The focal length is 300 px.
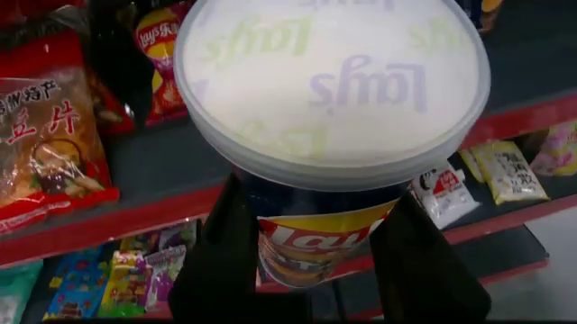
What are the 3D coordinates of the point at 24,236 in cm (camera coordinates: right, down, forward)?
(-35.1, 9.3, 38.9)

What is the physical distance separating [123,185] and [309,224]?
1.366 feet

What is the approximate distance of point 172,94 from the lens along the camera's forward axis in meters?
0.46

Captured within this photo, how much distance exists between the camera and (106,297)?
719mm

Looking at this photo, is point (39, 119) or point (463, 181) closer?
point (39, 119)

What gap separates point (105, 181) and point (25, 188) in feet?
0.34

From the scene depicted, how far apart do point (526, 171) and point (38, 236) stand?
41.77 inches

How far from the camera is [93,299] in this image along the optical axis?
0.72 meters

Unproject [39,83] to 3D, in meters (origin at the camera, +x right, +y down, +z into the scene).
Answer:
(-0.358, -0.121, 0.420)

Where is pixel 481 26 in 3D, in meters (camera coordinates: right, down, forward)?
(0.328, -0.238, 0.494)

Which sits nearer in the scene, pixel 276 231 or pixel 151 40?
pixel 276 231

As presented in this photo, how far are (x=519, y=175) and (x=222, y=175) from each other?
810 millimetres

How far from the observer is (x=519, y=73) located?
440 mm

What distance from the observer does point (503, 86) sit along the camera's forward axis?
1.391 feet

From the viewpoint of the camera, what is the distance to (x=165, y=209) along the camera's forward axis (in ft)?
1.28

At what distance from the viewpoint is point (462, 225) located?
2.401ft

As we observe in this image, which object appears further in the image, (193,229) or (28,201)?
(193,229)

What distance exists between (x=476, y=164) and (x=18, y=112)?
100.2 cm

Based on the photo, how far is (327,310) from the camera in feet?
3.35

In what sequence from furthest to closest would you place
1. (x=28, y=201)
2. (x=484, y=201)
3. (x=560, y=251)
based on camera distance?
(x=560, y=251)
(x=484, y=201)
(x=28, y=201)

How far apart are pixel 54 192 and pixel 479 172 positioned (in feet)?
3.09

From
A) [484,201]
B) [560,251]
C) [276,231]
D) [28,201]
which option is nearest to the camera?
[276,231]

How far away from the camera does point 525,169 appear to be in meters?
0.80
